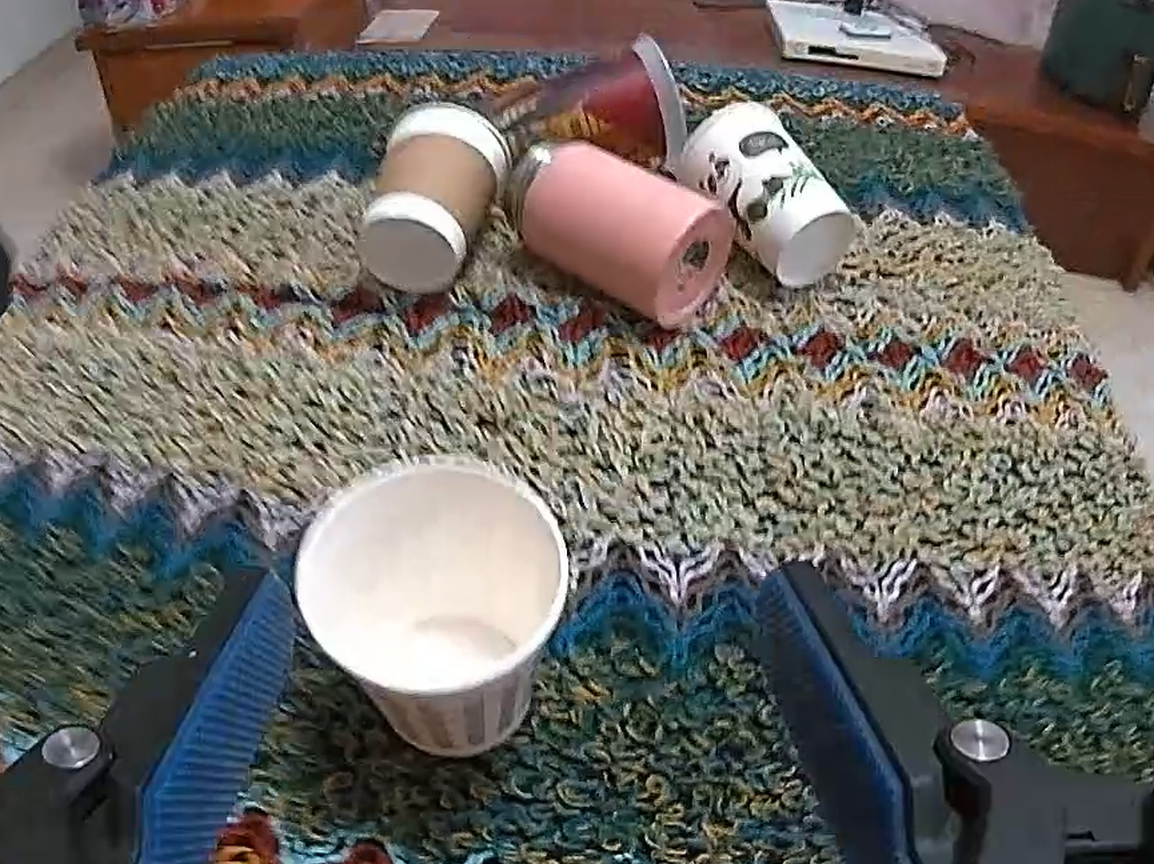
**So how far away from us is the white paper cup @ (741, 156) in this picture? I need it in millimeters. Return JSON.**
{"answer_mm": 410}

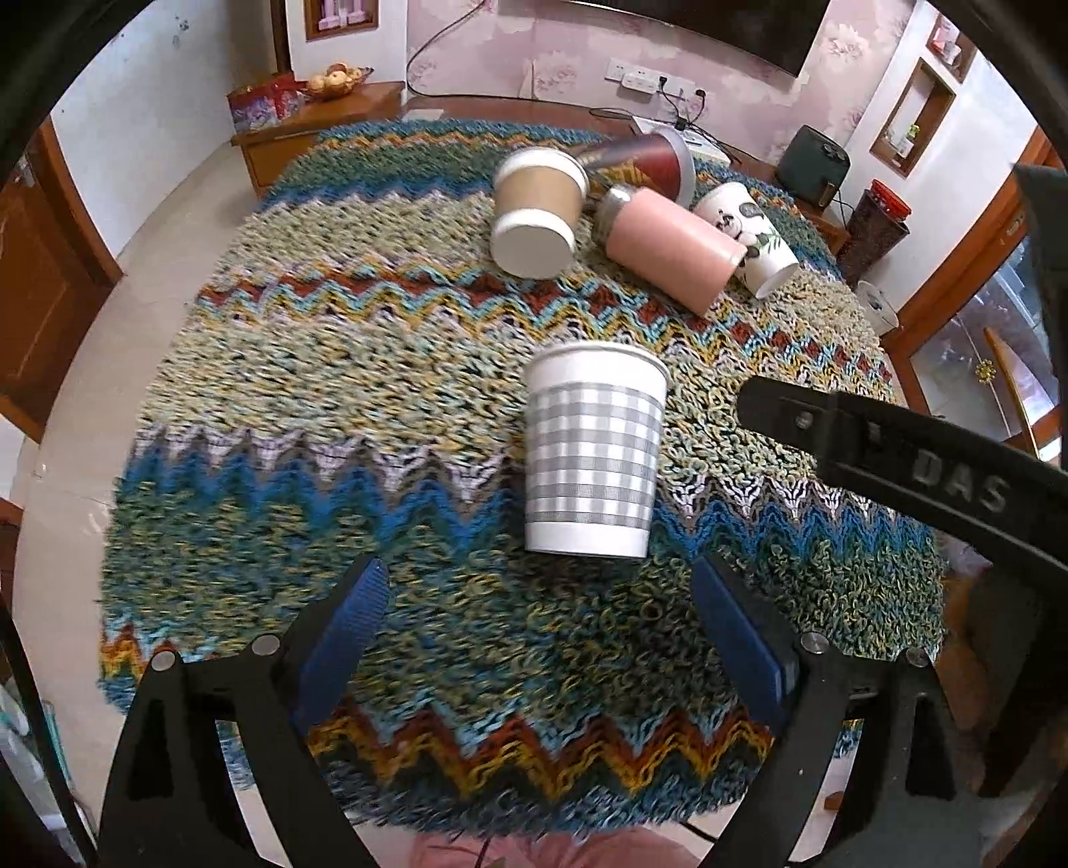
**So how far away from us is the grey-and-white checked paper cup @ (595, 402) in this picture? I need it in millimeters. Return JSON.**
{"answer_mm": 162}

